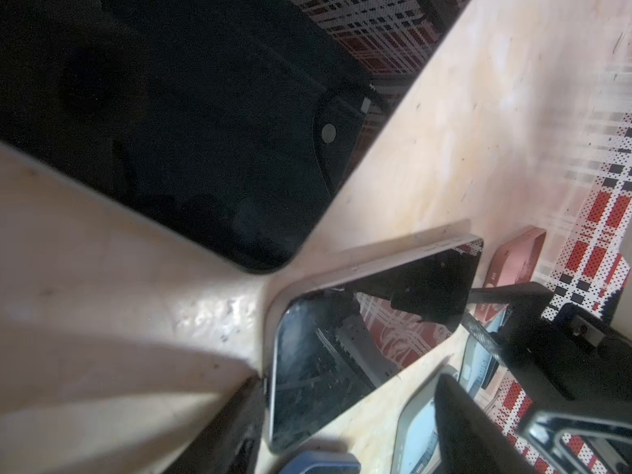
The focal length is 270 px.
lens-to-spot at pixel 89,441 distance:
7 centimeters
lens-to-spot at pixel 99,421 distance:
7 centimeters
lens-to-spot at pixel 307,420 distance:
12 centimeters
